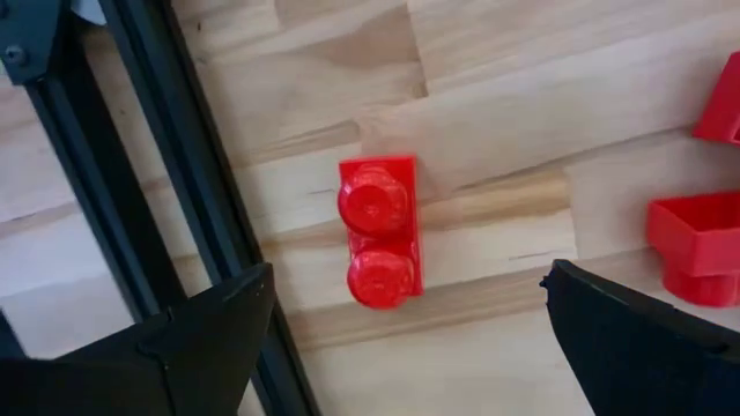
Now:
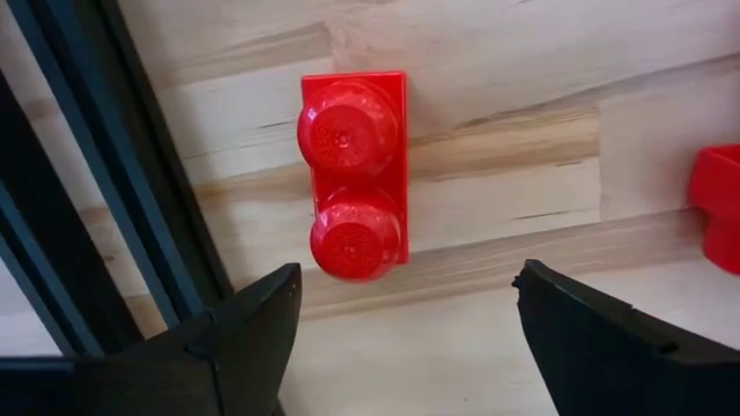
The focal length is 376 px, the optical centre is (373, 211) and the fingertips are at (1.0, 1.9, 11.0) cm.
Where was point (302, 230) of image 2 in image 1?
[340, 271]
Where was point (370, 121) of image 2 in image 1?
[387, 195]
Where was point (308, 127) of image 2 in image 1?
[344, 199]
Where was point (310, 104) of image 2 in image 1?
[346, 182]
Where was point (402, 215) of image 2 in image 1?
[415, 259]
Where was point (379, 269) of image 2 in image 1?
[399, 300]
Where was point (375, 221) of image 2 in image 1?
[394, 264]
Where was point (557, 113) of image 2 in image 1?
[533, 177]
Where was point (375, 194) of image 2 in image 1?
[393, 244]
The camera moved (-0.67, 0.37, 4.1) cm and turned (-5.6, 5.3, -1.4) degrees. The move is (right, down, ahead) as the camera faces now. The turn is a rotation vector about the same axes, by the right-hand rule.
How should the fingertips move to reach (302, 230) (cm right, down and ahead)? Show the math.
Same point in image 1: (340, 271)
Lens distortion: small
Without the rotation = (340, 271) rotated by (5.6, -5.3, 1.4) degrees = (304, 233)
Disparity in y = 233 - 230 = 3 px, too small to triangulate
Estimated depth ≈ 14.8 cm
Right of the camera = (x - centre x) · depth / focal length = (302 - 373) · 14.8 / 376 = -2.8 cm
Down from the camera = (y - centre y) · depth / focal length = (230 - 211) · 14.8 / 376 = 0.7 cm
From the fingertips = (right, down, depth) - fingertips = (-2.8, 0.7, 14.8) - (1.0, 1.9, 11.0) = (-3.8, -1.2, 3.8) cm
Between the fingers? no
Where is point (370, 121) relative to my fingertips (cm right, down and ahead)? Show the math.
Same point in image 1: (387, 195)
Lens distortion: small
Without the rotation = (387, 195) rotated by (5.6, -5.3, 1.4) degrees = (353, 158)
Disparity in y = 158 - 121 = 37 px
Pixels from centre = 158 - 211 = -53 px
Depth = (focal length · move down - pixels from centre · move ahead) / disparity = (376 · 0.37 - (-53) · 4.1) / 37 = (139.12 - (-217.3)) / 37 = 356.42 / 37 = 9.6 cm
Right of the camera = (x - centre x) · depth / focal length = (370 - 373) · 9.6 / 376 = -0.1 cm
Down from the camera = (y - centre y) · depth / focal length = (121 - 211) · 9.6 / 376 = -2.3 cm
From the fingertips = (right, down, depth) - fingertips = (-0.1, -2.3, 9.6) - (1.0, 1.9, 11.0) = (-1.1, -4.2, -1.4) cm
Between the fingers? no
